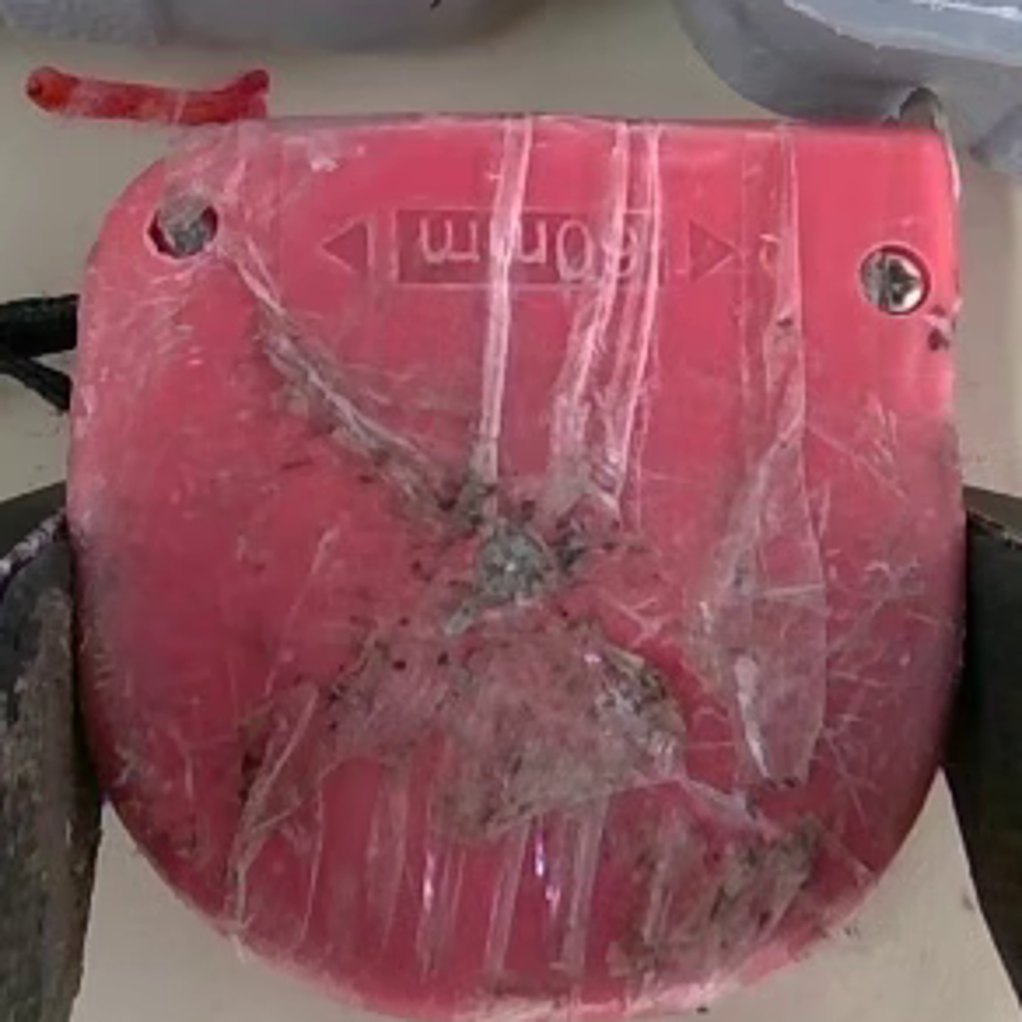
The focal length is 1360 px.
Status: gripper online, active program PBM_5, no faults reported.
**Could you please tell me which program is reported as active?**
The active program is PBM_5.

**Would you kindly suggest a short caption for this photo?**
Worn red plastic case held close-up

**In this image, is the red tape measure at pixel (519, 547) narrower than 0.084 meters? Yes or no?**
Yes

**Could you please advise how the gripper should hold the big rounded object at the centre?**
Grip it firmly by its opposite sides, keeping clear of any loose film on its face.

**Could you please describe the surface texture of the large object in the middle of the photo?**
It is scuffed and partly covered with wrinkled, clear film that has grey dirt stuck to it.

